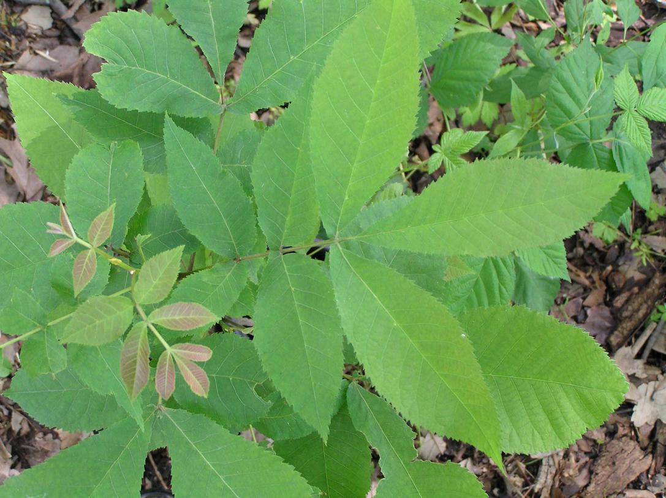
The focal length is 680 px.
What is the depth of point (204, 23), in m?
0.463
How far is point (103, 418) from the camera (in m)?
0.460
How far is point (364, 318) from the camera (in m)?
0.353
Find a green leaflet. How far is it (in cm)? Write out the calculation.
Location: (497, 209)
Edge pixels: (361, 235), (619, 183)
Size in the image = sqrt((619 - 361)^2 + (235 - 183)^2) = 263 px
Real size: about 13.0 cm
Distance from the camera = focal length * real size / size in the image = 680 * 13.0 / 263 = 33.6 cm
